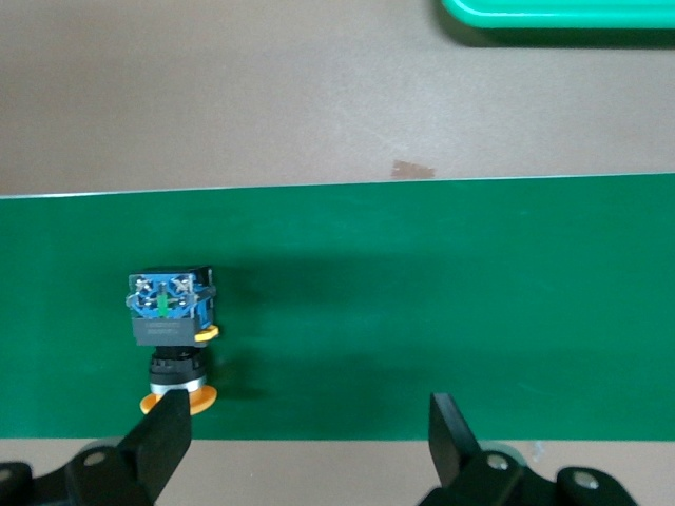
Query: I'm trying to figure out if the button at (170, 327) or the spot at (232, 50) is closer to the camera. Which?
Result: the button at (170, 327)
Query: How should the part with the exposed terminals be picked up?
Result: Grip it gently by the sides of its solid body, keeping pressure off the exposed screws and terminals.
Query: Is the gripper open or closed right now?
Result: The gripper is open, with a wide gap between its two black fingers.
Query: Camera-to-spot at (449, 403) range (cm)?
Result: 13.8 centimeters
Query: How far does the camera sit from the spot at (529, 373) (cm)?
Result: 22.6 centimeters
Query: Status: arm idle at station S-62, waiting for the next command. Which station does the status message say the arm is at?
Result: Station S-62
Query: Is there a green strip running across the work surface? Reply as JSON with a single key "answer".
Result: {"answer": "yes"}
